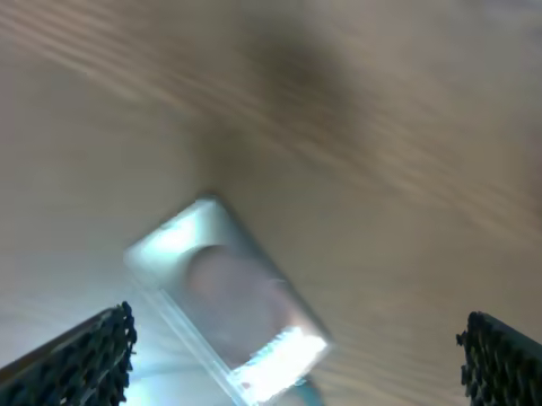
the spot at (160, 306) depth (from camera): 11.4 inches
far object the spot at (159, 35) vs the spot at (507, 349): The spot at (159, 35)
the spot at (226, 385) or the spot at (98, 369) in front: The spot at (98, 369)
distance camera to the spot at (364, 374): 12.3 inches
